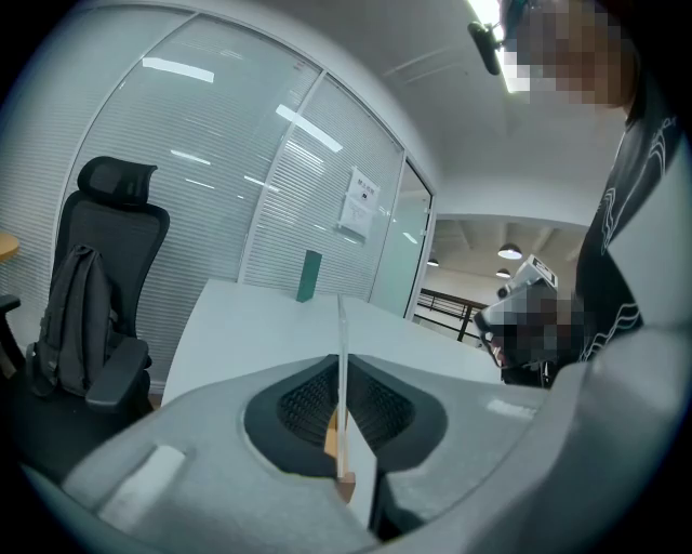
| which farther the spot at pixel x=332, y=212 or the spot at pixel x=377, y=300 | the spot at pixel x=377, y=300 |
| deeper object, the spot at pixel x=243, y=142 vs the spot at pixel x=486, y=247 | the spot at pixel x=486, y=247 |
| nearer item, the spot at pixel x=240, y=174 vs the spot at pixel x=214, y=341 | the spot at pixel x=214, y=341 |
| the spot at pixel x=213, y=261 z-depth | 68.4cm |
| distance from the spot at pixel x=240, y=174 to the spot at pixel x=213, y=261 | 46.2cm |
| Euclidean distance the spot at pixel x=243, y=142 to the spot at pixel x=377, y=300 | 161.1cm |
